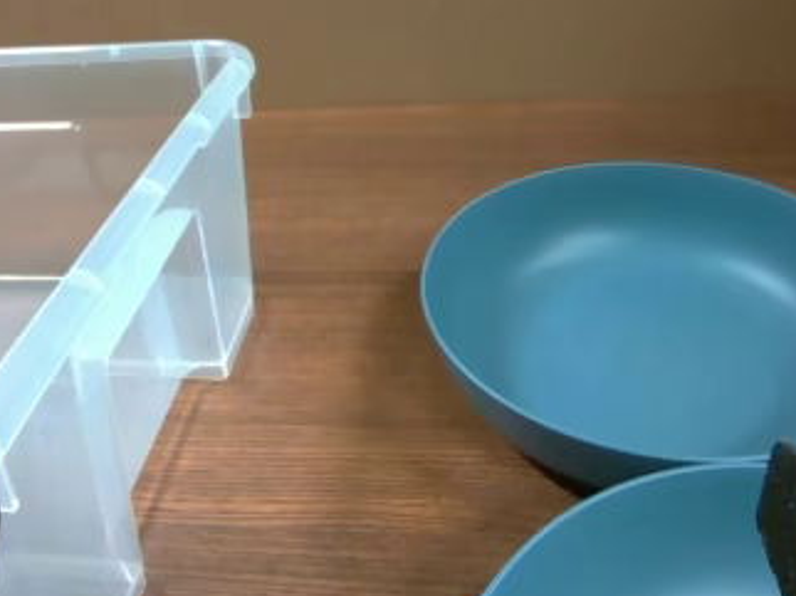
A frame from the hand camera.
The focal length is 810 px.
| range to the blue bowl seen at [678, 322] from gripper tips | 31.8 cm |
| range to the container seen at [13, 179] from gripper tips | 37.9 cm |
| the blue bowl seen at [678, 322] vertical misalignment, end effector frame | down by 14.7 cm |
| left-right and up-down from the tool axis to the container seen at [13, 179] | left by 20.2 cm and down by 9.9 cm |
